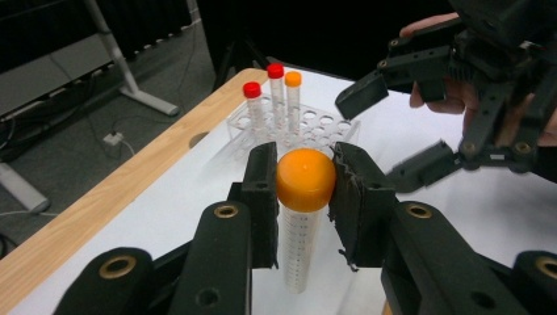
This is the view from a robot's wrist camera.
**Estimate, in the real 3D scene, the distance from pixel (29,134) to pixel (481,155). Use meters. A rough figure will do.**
Around 2.06 meters.

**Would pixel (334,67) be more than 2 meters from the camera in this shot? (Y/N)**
N

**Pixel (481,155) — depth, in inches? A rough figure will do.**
Its depth is about 6 inches.

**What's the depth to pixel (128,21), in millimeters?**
About 2069 millimeters.

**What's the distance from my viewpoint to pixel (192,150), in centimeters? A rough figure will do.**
About 45 centimeters.

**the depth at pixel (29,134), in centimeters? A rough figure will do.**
It's roughly 157 centimeters from the lens.

